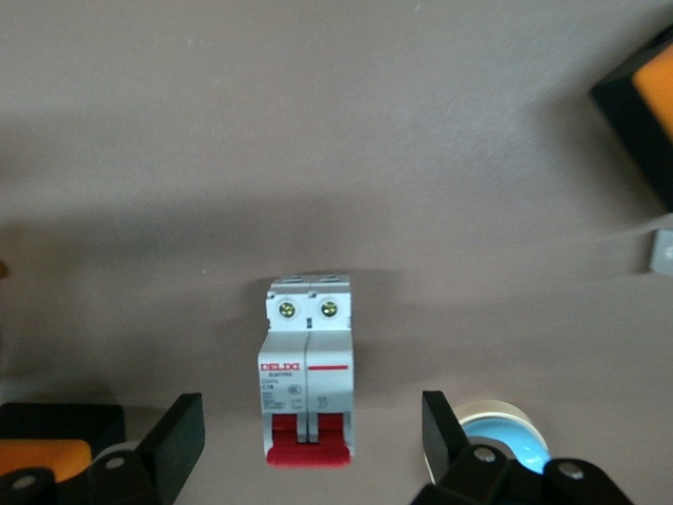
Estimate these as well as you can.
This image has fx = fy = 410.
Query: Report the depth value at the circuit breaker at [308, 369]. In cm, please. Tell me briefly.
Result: The circuit breaker at [308, 369] sits 15.5 centimetres from the camera.
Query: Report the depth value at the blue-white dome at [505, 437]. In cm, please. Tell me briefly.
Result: The blue-white dome at [505, 437] sits 20.1 centimetres from the camera.
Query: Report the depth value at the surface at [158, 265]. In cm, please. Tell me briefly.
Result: The surface at [158, 265] sits 21.1 centimetres from the camera.
